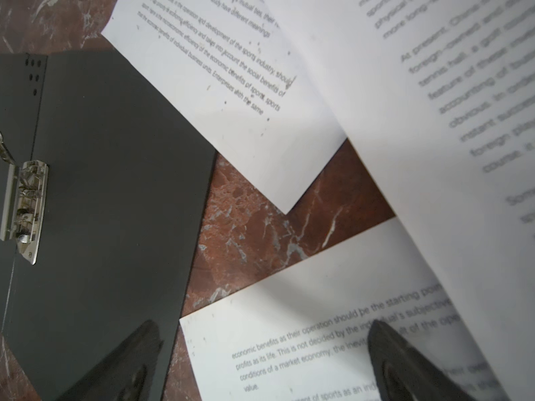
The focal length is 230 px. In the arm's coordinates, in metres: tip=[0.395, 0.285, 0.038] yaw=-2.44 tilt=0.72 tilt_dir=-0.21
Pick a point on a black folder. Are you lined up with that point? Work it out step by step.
Black folder: pixel (79, 114)
Spot straight below the gripper: (282, 310)
Gap right in the picture ≈ -0.199 m
Gap up in the picture ≈ 0.137 m
Picture right, in the arm's axes = (cos(yaw), sin(yaw)) = (cos(-2.44), sin(-2.44)) = (-0.764, -0.645)
Picture up, in the arm's axes = (-sin(yaw), cos(yaw)) = (0.645, -0.764)
Move = gap right × picture right + gap up × picture up = -0.199 × (-0.764, -0.645) + 0.137 × (0.645, -0.764) = (0.240, 0.024) m
New position = tip + move = (0.395, 0.285) + (0.240, 0.024) = (0.635, 0.309) m
Length of the move = √(0.240² + 0.024²) = 0.241 m
Lined up (within 0.02 m)? 0.241 ≥ 0.02, so no
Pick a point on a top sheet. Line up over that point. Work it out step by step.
Top sheet: pixel (213, 53)
Spot straight below the gripper: (282, 310)
Gap right in the picture ≈ -0.044 m
Gap up in the picture ≈ 0.142 m
Picture right, in the arm's axes = (cos(yaw), sin(yaw)) = (cos(-2.44), sin(-2.44)) = (-0.764, -0.645)
Picture up, in the arm's axes = (-sin(yaw), cos(yaw)) = (0.645, -0.764)
Move = gap right × picture right + gap up × picture up = -0.044 × (-0.764, -0.645) + 0.142 × (0.645, -0.764) = (0.125, -0.080) m
New position = tip + move = (0.395, 0.285) + (0.125, -0.080) = (0.520, 0.205) m
Length of the move = √(0.125² + (-0.080)²) = 0.148 m
Lined up already (within 0.02 m)? 0.148 ≥ 0.02, so no
